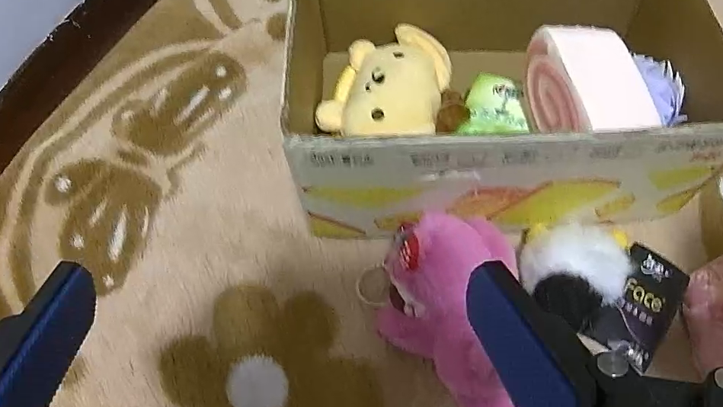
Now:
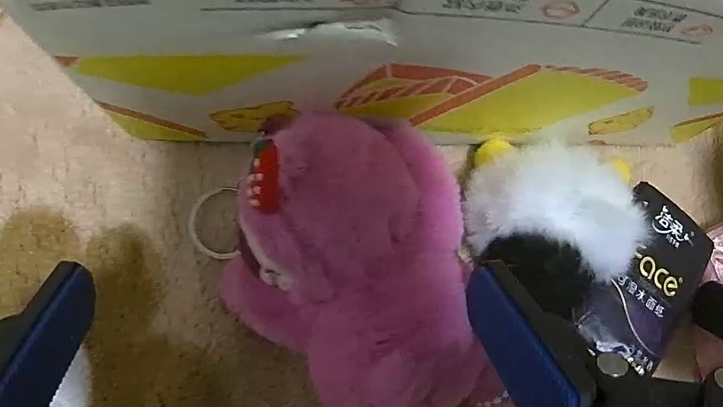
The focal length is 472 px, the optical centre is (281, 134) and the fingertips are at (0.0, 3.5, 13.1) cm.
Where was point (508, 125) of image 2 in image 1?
[543, 216]
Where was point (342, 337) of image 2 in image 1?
[454, 346]
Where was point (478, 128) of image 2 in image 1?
[526, 219]
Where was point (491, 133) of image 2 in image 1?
[534, 222]
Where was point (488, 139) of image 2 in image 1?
[532, 226]
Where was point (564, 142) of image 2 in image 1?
[579, 223]
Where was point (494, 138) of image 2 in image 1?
[536, 225]
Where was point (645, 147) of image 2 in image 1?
[643, 220]
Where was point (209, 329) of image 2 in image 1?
[370, 348]
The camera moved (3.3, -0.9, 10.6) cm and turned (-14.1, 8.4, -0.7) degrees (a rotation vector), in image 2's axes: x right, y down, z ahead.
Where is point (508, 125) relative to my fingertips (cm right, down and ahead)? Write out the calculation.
Match in image 1: (543, 216)
Lens distortion: too large to triangulate
Depth ≈ 14.1 cm
Right of the camera ≈ 7.4 cm
Down from the camera ≈ -0.3 cm
Offset = (right, down, depth) − fingertips = (7.4, -0.3, 14.1) − (0.0, 3.5, 13.1) = (7.4, -3.8, 1.0) cm
Would closing now pinch that exact spot? no
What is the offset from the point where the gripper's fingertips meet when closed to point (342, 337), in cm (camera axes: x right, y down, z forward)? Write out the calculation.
Match in image 1: (454, 346)
Lens distortion: too large to triangulate
Depth ≈ 10.8 cm
Right of the camera ≈ 1.5 cm
Down from the camera ≈ 5.0 cm
Offset = (right, down, depth) − fingertips = (1.5, 5.0, 10.8) − (0.0, 3.5, 13.1) = (1.5, 1.5, -2.3) cm
Would closing now pinch that exact spot? maybe
